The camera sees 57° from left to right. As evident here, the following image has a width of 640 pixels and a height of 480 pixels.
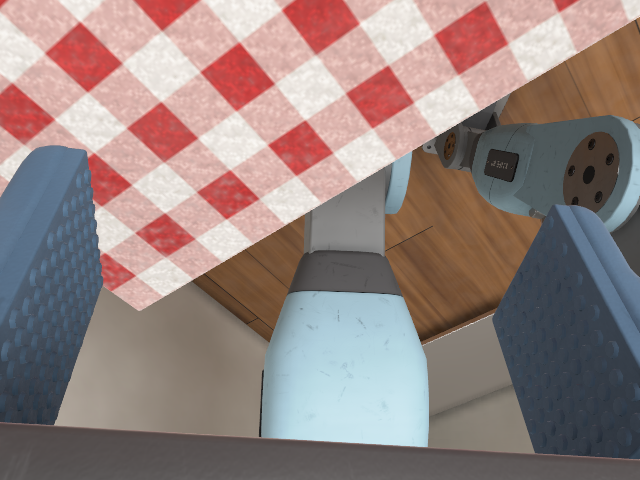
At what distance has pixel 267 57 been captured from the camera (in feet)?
0.91

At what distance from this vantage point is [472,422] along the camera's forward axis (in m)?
1.66

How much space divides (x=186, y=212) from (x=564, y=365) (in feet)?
0.84

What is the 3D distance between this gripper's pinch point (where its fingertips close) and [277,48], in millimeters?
170

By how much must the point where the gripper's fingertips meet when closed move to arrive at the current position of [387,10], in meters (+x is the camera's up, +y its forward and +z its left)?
(0.104, 0.132, -0.031)

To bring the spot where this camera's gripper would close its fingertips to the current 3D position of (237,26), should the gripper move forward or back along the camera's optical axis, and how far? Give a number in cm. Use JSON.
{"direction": "forward", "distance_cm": 13.5}

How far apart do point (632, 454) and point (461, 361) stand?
5.107ft

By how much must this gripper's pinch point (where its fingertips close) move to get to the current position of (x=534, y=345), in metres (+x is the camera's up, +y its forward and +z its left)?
(-0.021, -0.006, -0.046)

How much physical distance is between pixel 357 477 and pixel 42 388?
0.06 m

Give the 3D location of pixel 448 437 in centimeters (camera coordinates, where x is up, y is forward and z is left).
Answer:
(-56.4, 168.0, -36.7)

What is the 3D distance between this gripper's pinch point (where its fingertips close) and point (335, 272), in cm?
37.9

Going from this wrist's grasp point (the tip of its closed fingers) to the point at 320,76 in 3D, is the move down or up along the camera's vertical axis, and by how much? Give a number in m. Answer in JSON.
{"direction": "up", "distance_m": 0.080}

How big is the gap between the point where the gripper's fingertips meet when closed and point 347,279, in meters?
0.38

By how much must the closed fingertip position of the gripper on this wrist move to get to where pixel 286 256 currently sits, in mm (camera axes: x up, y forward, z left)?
(-38, 1267, 79)

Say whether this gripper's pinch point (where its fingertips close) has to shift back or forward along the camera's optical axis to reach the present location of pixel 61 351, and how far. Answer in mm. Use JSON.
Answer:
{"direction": "back", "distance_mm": 24}

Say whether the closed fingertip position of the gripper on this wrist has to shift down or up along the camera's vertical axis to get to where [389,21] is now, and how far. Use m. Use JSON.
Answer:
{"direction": "up", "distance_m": 0.100}

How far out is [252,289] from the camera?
1469mm

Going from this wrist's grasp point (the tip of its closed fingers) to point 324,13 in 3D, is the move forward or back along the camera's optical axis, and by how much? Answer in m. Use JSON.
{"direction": "forward", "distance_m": 0.132}

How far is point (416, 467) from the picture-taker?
6.6 centimetres

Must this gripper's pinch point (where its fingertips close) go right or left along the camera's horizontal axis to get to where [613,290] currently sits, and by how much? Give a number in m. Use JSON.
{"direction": "right", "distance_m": 0.054}
